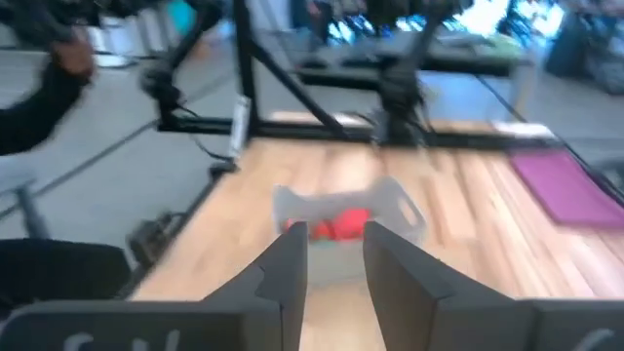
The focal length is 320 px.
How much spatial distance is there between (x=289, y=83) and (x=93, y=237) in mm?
1666

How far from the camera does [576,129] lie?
9.444 ft

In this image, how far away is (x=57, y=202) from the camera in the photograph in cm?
206.4

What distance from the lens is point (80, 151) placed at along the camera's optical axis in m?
2.67

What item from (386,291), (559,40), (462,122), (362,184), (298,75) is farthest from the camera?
(559,40)

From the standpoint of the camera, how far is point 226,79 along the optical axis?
12.380 ft

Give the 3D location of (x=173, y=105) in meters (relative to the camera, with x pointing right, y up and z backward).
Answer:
(-0.363, 0.191, -0.833)

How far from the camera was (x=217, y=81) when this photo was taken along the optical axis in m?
3.72

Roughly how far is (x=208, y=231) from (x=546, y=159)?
69.0 cm

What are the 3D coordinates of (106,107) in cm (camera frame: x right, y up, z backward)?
(-230.2, 79.4, -354.5)

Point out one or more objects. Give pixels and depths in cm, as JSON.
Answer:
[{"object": "tupperware", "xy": [391, 207], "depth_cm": 49.3}]

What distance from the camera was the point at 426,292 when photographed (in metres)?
0.06

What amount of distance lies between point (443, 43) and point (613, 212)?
68.6cm

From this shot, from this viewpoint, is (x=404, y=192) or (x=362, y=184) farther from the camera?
(x=362, y=184)

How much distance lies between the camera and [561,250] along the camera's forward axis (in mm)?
463

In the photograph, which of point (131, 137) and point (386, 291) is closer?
point (386, 291)

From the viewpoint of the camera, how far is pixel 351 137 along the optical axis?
2.582ft

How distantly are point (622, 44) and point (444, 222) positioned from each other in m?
5.04
